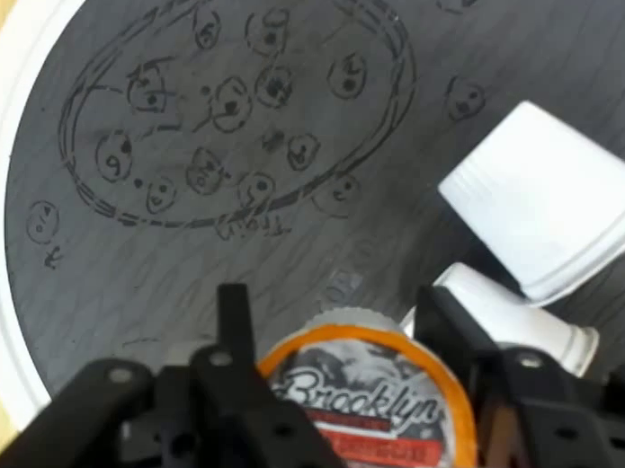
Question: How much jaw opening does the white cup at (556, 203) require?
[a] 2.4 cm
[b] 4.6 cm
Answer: [b] 4.6 cm

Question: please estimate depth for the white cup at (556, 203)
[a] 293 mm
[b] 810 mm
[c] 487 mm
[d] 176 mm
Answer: [d] 176 mm

